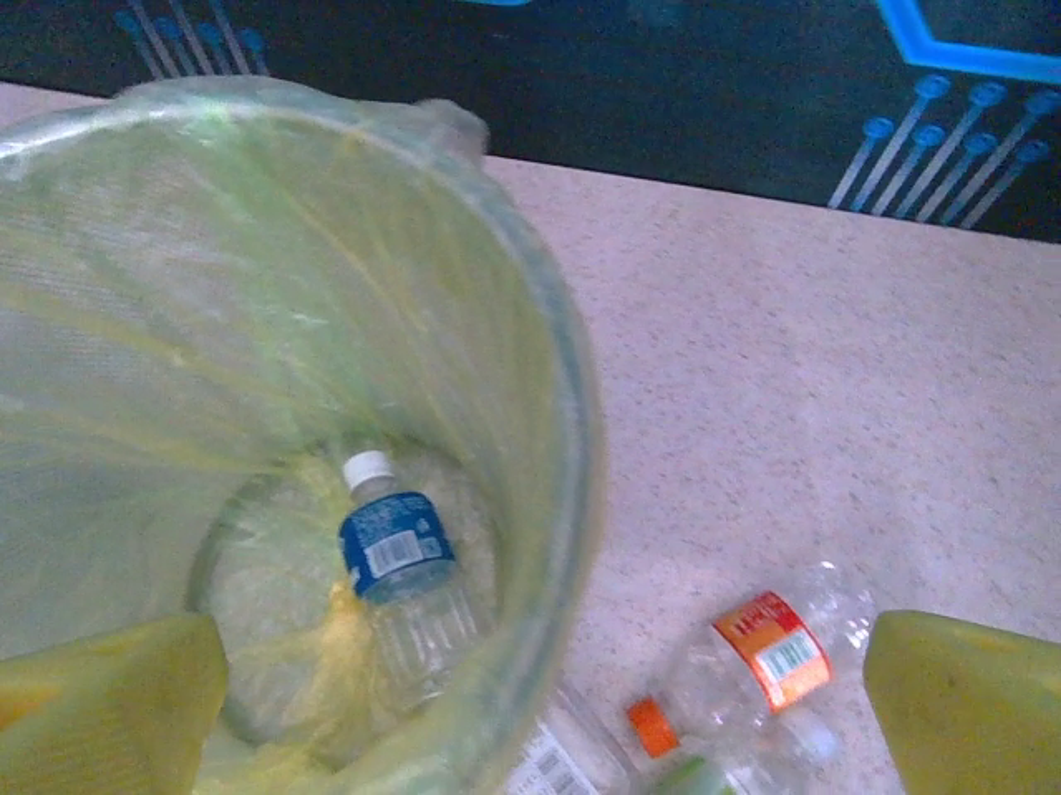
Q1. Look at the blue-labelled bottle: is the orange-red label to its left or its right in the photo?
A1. right

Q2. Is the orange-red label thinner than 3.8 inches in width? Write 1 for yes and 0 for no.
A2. 1

